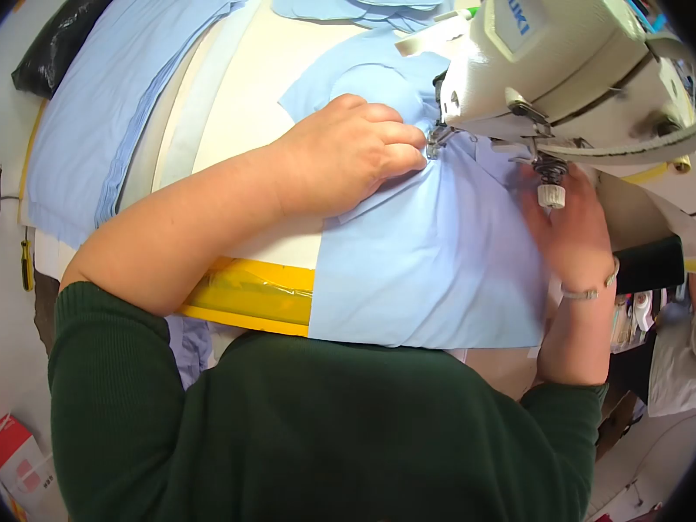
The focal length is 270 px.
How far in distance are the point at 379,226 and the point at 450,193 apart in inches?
3.11

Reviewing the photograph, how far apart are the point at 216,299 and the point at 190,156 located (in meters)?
0.145

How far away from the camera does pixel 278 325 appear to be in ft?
0.771

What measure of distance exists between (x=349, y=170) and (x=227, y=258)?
0.141 m

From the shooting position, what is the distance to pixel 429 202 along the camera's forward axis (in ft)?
0.778

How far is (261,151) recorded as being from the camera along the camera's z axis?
17.2 cm

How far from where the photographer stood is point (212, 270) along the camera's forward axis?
230 mm

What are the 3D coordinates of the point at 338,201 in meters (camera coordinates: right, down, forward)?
(-0.007, -0.043, 0.187)

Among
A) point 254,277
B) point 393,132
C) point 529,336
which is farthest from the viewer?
point 529,336

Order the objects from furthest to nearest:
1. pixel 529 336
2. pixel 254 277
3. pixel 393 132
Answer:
pixel 529 336 → pixel 254 277 → pixel 393 132

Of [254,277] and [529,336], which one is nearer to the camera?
[254,277]

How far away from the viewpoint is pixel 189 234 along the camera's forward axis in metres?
0.154

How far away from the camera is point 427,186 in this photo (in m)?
0.235

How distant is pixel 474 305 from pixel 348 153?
7.55 inches

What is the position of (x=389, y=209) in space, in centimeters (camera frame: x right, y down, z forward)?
(3.8, -4.7, 23.7)

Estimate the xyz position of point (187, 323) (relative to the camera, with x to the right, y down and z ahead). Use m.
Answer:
(-0.331, 0.130, 0.469)

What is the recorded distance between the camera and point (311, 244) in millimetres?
236

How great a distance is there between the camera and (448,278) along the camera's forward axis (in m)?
0.244

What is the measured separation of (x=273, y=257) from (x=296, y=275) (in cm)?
2.6

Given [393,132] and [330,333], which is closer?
[393,132]

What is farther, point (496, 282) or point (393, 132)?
point (496, 282)

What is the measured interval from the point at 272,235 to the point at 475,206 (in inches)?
7.79

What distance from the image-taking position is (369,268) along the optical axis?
0.240 meters
